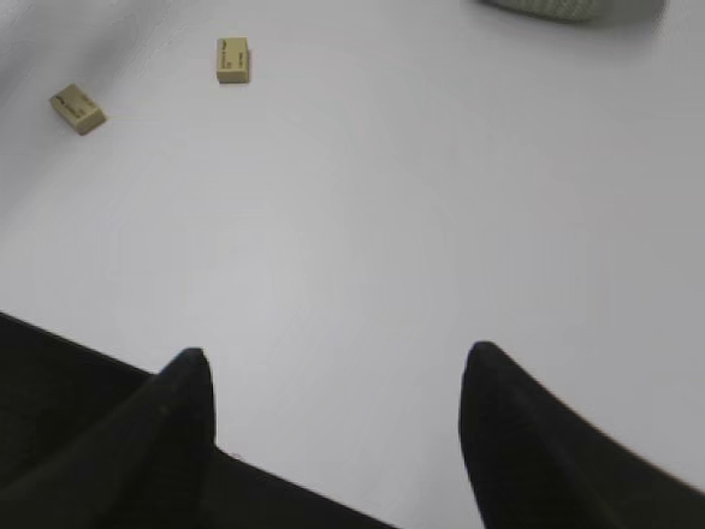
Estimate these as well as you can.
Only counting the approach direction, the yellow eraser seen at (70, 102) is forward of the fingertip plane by 32 cm.
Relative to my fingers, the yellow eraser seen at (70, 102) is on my left.
